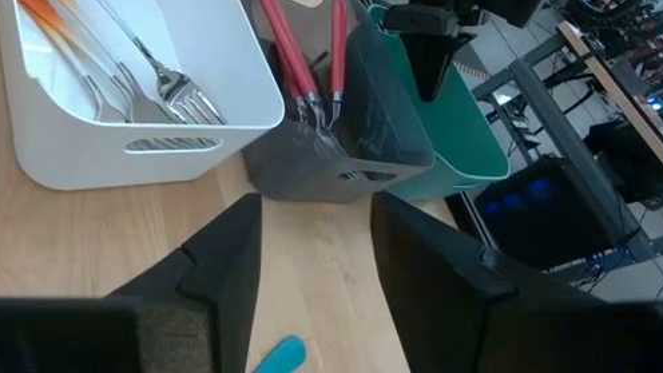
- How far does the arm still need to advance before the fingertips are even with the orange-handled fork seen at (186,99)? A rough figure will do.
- Roughly 194 millimetres.
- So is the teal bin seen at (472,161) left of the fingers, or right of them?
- Right.
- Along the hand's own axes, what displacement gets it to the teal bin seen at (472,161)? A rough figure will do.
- Right by 207 millimetres, down by 139 millimetres, forward by 337 millimetres.
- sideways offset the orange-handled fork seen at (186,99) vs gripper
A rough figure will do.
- Left by 71 millimetres.
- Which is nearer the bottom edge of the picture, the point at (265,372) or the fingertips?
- The point at (265,372).
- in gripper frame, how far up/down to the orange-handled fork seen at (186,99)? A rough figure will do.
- Down by 28 millimetres.
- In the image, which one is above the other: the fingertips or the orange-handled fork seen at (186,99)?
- The orange-handled fork seen at (186,99).
